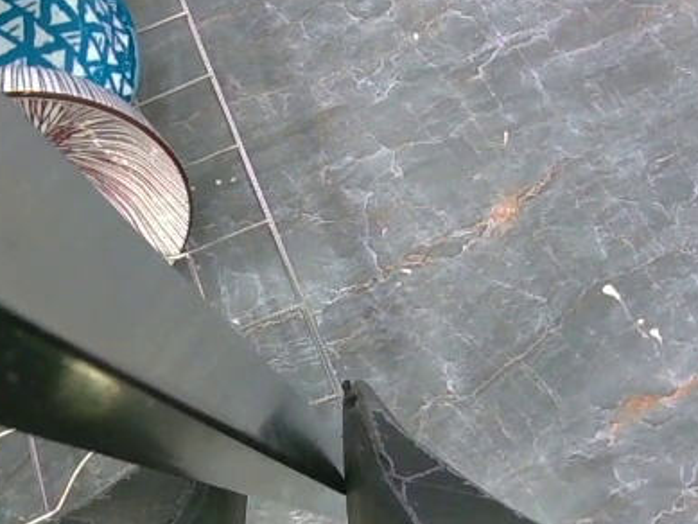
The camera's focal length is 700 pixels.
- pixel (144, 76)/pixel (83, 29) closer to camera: pixel (83, 29)
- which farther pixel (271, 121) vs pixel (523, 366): pixel (271, 121)
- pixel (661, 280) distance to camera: 300 mm
